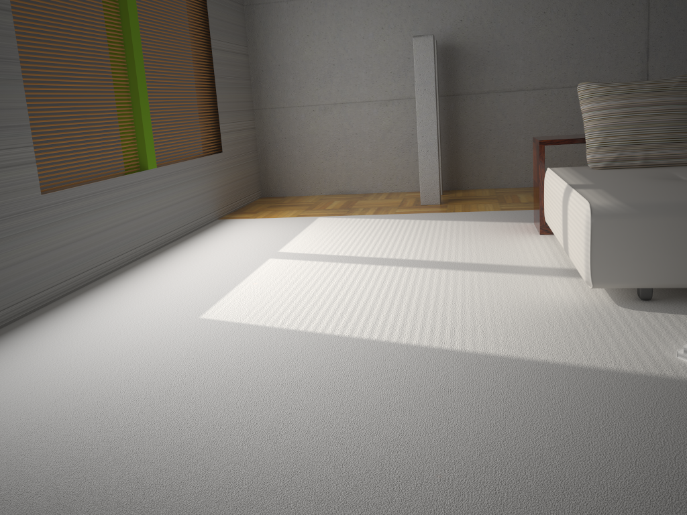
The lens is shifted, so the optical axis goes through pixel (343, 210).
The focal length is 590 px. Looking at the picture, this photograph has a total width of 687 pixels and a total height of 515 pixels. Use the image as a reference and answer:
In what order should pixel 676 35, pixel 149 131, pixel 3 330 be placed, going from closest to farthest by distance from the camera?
pixel 3 330 → pixel 149 131 → pixel 676 35

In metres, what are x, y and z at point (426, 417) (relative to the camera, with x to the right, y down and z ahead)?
(0.29, 0.71, 2.04)

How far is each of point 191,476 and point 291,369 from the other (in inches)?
29.4

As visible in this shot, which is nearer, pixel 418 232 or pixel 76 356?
pixel 76 356

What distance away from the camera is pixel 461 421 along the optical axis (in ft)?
6.56

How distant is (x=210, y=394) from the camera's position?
232 centimetres

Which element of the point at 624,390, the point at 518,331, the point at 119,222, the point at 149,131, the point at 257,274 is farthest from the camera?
the point at 149,131

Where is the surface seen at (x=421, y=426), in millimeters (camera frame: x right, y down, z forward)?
(262, 725, 1989)

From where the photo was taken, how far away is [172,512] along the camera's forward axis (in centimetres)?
164

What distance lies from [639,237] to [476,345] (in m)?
0.99

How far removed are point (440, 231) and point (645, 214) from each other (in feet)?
6.96

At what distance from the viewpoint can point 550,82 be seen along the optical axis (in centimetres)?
653

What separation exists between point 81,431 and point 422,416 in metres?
1.21

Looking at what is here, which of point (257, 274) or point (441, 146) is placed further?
point (441, 146)

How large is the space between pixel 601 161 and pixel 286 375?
2.73 meters

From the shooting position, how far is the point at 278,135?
7.25 metres

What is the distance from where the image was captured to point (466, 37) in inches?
260

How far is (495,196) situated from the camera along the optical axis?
6.35 metres

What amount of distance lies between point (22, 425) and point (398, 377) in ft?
4.64

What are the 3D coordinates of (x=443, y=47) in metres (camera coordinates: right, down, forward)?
(1.13, -1.83, 6.68)

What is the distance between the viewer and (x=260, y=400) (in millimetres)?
2239

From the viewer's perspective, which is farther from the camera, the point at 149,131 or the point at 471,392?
the point at 149,131

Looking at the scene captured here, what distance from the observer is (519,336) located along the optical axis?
266cm
